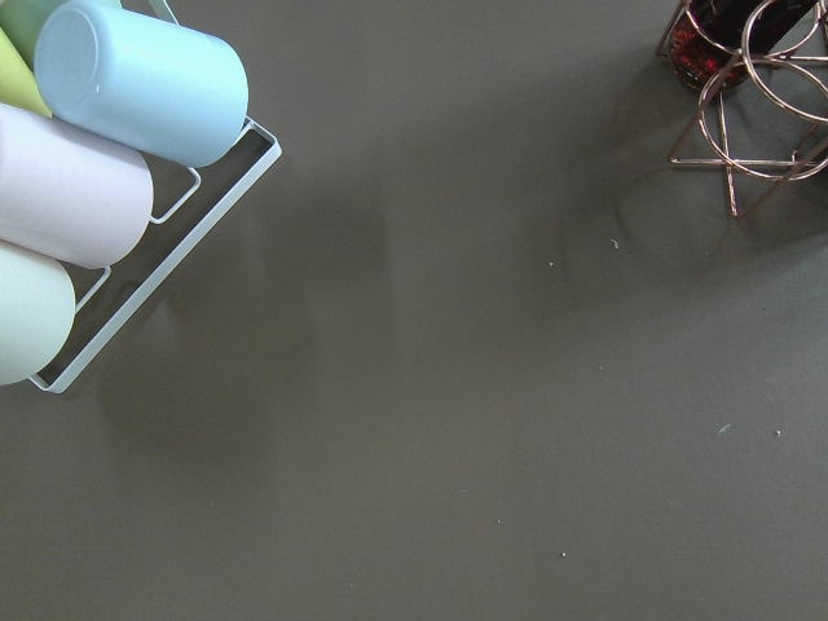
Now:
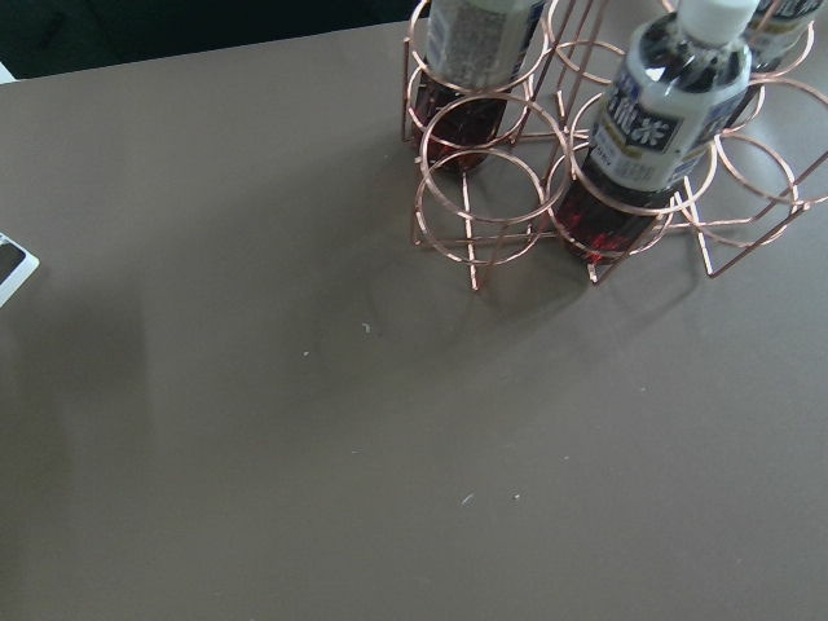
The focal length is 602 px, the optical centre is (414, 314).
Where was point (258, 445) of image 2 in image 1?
[501, 351]
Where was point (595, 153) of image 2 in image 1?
out of view
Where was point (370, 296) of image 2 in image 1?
[619, 212]
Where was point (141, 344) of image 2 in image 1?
[383, 240]
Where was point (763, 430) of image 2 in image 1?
out of view
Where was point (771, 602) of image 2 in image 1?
out of view
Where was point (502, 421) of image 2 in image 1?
[761, 353]
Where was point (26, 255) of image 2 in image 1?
[272, 142]
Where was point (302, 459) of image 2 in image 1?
[546, 370]
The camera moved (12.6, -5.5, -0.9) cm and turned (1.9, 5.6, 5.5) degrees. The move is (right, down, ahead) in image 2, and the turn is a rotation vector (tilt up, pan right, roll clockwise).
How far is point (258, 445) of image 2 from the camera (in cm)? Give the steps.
In image 1: (501, 351)
Lens distortion: small
With the camera's turn undone = (501, 351) rotated by (-1.9, -5.6, -5.5) degrees = (446, 365)
Disparity in x = 446 - 258 = 188 px
Pixels from centre = 446 - 414 = 32 px
Depth = (focal length × move right - pixels from centre × move ahead) / disparity = (602 × 12.6 - 32 × (-0.9)) / 188 = (7585.2 - (-28.8)) / 188 = 7614 / 188 = 40.5 cm
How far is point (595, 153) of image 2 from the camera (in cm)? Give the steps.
In image 1: out of view, so can't triangulate
Estimated depth ≈ 35.6 cm
